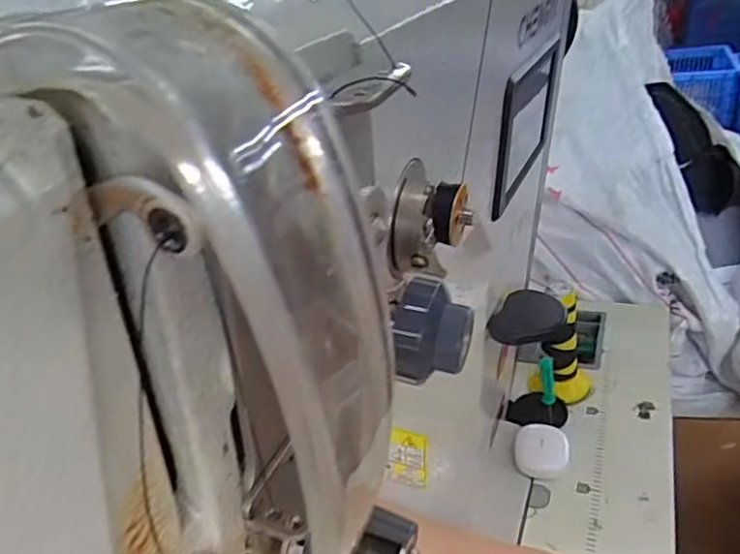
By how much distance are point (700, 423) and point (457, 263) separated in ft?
1.13

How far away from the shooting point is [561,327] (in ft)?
1.26

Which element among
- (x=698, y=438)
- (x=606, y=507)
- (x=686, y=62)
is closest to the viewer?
(x=606, y=507)

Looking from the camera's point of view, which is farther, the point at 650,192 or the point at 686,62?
the point at 686,62

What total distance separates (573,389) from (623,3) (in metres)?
0.58

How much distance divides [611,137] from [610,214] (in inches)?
3.95

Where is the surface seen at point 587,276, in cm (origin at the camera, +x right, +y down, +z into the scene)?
(27.5, -0.1, 74.9)

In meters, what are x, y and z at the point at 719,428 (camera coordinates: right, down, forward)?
(0.414, 0.180, 0.702)

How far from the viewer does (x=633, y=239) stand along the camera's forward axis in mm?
722

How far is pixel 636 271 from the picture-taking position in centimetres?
72.1

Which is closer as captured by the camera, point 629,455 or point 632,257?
point 629,455

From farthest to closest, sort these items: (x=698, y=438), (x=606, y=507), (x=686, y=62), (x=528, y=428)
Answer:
(x=686, y=62)
(x=698, y=438)
(x=528, y=428)
(x=606, y=507)

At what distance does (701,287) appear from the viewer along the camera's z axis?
2.312 ft

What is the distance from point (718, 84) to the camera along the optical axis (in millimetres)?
2154

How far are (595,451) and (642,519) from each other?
2.96 inches

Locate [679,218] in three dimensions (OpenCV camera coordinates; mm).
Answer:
(370, -70, 708)

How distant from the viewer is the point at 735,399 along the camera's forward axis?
761 millimetres

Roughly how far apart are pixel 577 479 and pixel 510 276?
31.6 centimetres

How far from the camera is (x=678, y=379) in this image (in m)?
0.77

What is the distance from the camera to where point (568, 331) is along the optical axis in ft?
1.28

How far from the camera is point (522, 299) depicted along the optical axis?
410 mm

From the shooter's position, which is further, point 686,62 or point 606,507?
point 686,62

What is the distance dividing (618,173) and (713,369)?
0.28 meters
